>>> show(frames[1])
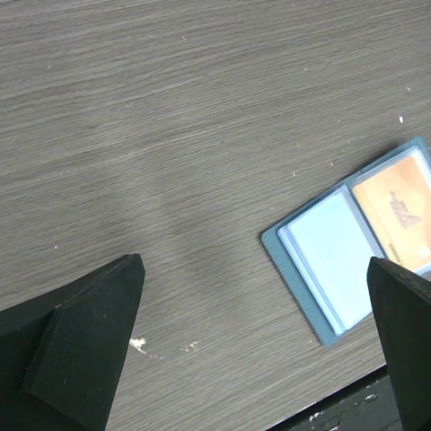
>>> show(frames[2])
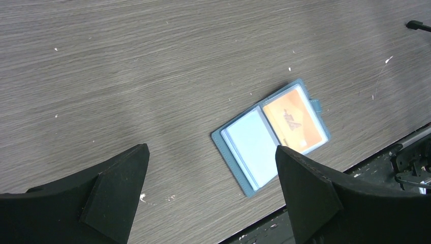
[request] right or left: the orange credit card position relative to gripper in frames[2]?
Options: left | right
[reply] right
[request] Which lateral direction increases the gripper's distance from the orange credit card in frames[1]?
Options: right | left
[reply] left
